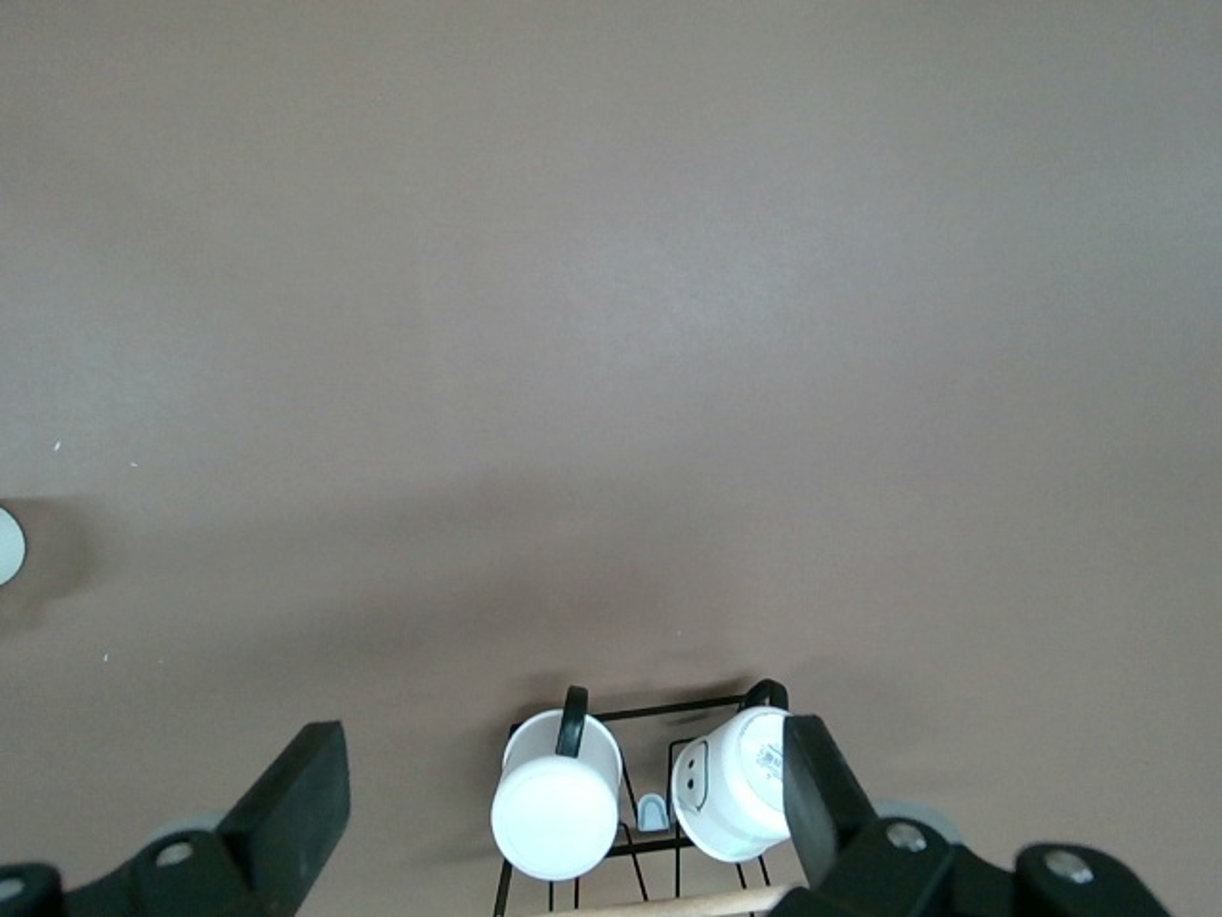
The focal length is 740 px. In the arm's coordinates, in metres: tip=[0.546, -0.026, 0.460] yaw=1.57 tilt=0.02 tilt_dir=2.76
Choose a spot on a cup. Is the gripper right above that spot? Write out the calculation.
Cup: at (562, 765)
Going straight down, the gripper lands at: (594, 477)
Error right in the picture ≈ -0.023 m
Error up in the picture ≈ -0.180 m
Picture right, in the arm's axes = (cos(yaw), sin(yaw)) = (cos(1.57), sin(1.57)) = (0.001, 1.000)
Picture up, in the arm's axes = (-sin(yaw), cos(yaw)) = (-1.000, 0.001)
Move = error right × picture right + error up × picture up = -0.023 × (0.001, 1.000) + (-0.180) × (-1.000, 0.001) = (0.180, -0.023) m
Goal = tip + move = (0.546, -0.026) + (0.180, -0.023) = (0.726, -0.049) m
Length of the move = √(0.180² + (-0.023)²) = 0.181 m
Lined up (within 0.02 m)? 0.181 ≥ 0.02, so no
